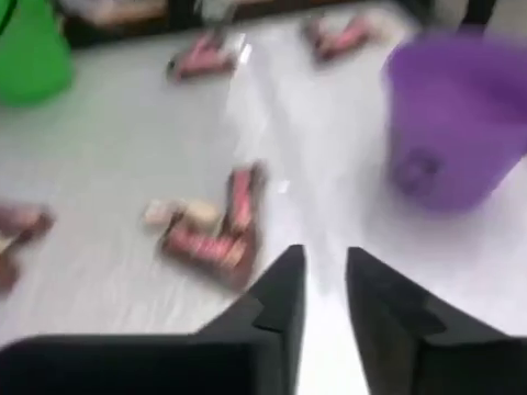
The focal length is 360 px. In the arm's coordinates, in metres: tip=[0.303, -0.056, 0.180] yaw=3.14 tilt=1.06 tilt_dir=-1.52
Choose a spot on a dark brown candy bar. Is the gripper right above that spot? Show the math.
Dark brown candy bar: pixel (23, 219)
Going straight down, the gripper lands at: (335, 393)
Offset right in the image ≈ -0.288 m
Offset up in the image ≈ 0.148 m
Image right, in the arm's axes = (cos(yaw), sin(yaw)) = (cos(3.14), sin(3.14)) = (-1.000, 0.002)
Image up, in the arm's axes = (-sin(yaw), cos(yaw)) = (-0.002, -1.000)
Move = offset right × image right + offset up × image up = -0.288 × (-1.000, 0.002) + 0.148 × (-0.002, -1.000) = (0.288, -0.149) m
Target = tip + move = (0.303, -0.056) + (0.288, -0.149) = (0.591, -0.205) m
Distance to move = √(0.288² + (-0.149)²) = 0.324 m
Lined up (within 0.02 m)? 0.324 ≥ 0.02, so no
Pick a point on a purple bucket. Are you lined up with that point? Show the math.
Purple bucket: pixel (482, 92)
Going straight down, the gripper lands at: (335, 393)
Offset right in the image ≈ 0.168 m
Offset up in the image ≈ 0.255 m
Image right, in the arm's axes = (cos(yaw), sin(yaw)) = (cos(3.14), sin(3.14)) = (-1.000, 0.002)
Image up, in the arm's axes = (-sin(yaw), cos(yaw)) = (-0.002, -1.000)
Move = offset right × image right + offset up × image up = 0.168 × (-1.000, 0.002) + 0.255 × (-0.002, -1.000) = (-0.169, -0.255) m
Target = tip + move = (0.303, -0.056) + (-0.169, -0.255) = (0.134, -0.311) m
Distance to move = √((-0.169)² + (-0.255)²) = 0.306 m
Lined up (within 0.02 m)? 0.306 ≥ 0.02, so no
